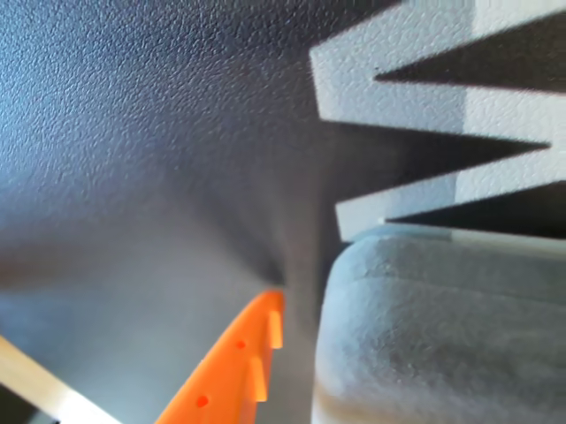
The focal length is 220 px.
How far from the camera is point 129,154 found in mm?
107

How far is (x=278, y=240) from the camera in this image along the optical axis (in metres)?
0.109

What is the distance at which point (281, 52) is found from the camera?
0.243 feet

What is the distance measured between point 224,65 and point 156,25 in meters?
0.029

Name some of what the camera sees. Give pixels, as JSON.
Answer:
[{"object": "usb", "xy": [442, 336]}]

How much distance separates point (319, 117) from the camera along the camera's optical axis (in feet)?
0.264

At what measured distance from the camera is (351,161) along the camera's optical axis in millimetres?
84

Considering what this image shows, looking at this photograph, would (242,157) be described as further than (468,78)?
Yes

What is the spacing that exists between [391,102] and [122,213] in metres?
0.143

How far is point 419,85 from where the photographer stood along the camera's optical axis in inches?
2.71

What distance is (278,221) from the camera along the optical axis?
4.11 inches

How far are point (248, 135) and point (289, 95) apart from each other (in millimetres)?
22

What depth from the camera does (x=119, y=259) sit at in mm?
143

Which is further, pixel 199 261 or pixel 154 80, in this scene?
pixel 199 261

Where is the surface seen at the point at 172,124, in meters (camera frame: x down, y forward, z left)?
(-0.038, 0.095, 0.045)

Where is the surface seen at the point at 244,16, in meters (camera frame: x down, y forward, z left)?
(-0.065, 0.072, 0.011)

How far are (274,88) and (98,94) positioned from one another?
0.269 feet
